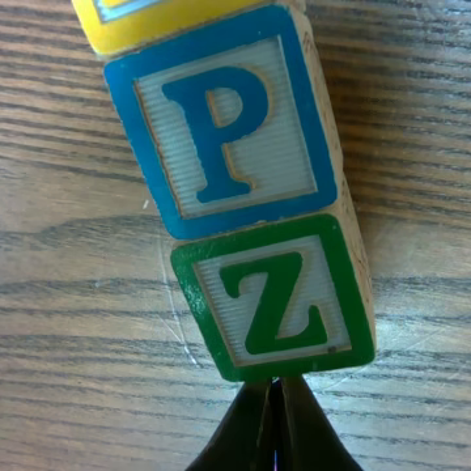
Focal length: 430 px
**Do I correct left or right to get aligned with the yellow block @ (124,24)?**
Left

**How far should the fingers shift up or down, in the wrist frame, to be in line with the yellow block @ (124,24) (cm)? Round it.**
Up 7 cm

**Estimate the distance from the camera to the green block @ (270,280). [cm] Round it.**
Approx. 7 cm

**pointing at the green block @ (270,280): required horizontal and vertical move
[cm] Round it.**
Left 0 cm and up 3 cm

